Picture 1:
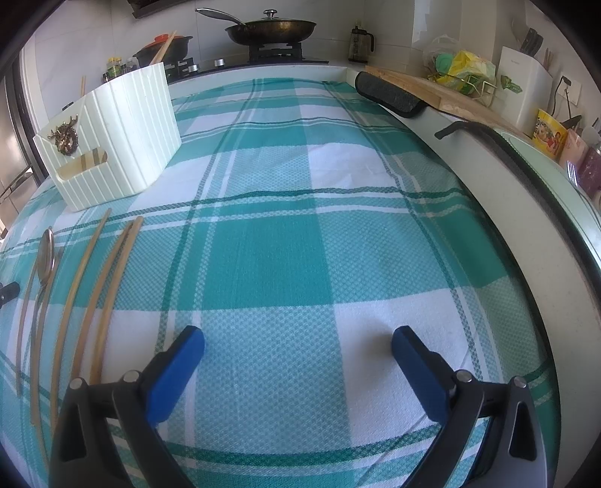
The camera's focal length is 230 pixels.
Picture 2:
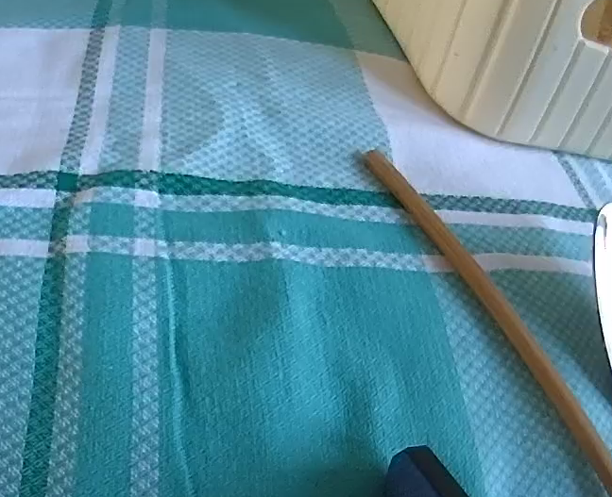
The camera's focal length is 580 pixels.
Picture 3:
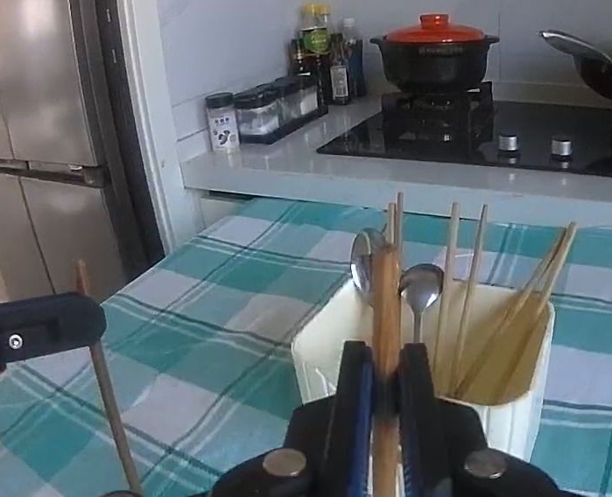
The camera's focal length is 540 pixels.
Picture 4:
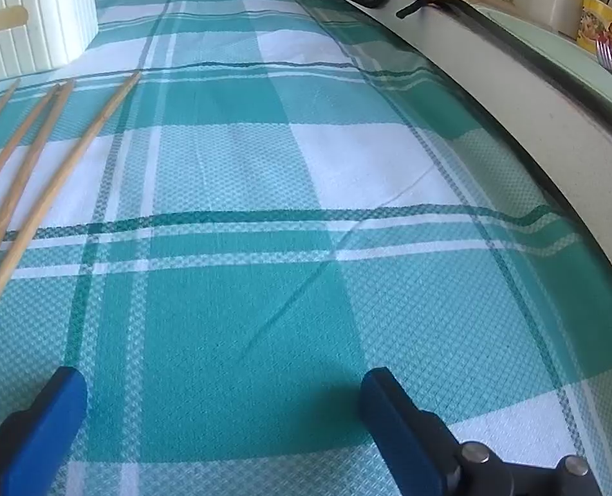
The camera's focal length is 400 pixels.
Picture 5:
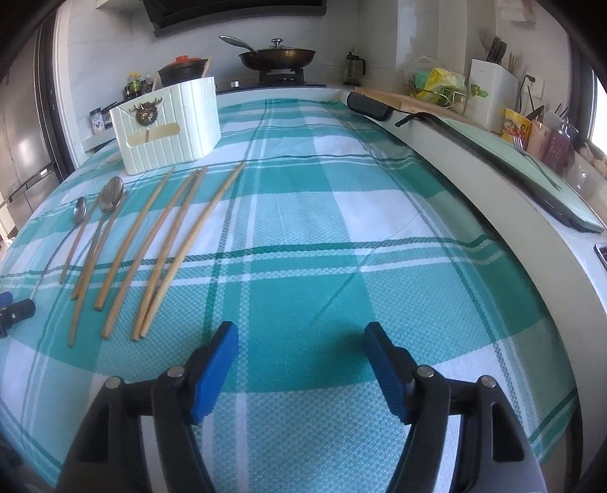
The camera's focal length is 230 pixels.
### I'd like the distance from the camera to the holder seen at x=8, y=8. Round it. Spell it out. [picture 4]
twenty-one centimetres

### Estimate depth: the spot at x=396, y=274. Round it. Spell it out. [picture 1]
thirteen centimetres

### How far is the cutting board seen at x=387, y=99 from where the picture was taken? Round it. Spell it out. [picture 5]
thirty-four centimetres

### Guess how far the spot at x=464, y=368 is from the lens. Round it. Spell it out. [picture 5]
ten centimetres

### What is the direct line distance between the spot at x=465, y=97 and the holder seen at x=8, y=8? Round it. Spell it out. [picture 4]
thirty-seven centimetres

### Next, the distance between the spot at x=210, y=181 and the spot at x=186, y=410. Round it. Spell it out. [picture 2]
seven centimetres

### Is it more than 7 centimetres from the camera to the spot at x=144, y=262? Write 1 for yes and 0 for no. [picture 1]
1

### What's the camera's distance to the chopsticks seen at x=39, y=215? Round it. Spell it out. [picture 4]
fifteen centimetres

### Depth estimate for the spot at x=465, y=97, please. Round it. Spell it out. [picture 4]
twenty-eight centimetres

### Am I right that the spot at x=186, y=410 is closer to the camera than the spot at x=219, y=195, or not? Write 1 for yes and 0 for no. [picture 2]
1

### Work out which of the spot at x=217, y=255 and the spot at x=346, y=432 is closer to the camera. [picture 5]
the spot at x=346, y=432

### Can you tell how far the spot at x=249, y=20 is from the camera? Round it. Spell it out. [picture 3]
one hundred ten centimetres

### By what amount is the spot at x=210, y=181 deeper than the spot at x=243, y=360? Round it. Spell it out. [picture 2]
three centimetres

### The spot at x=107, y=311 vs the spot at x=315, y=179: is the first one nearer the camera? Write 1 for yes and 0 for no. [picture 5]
1

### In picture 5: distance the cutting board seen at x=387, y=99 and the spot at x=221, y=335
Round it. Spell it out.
forty-seven centimetres

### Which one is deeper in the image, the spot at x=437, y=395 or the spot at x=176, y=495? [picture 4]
the spot at x=437, y=395

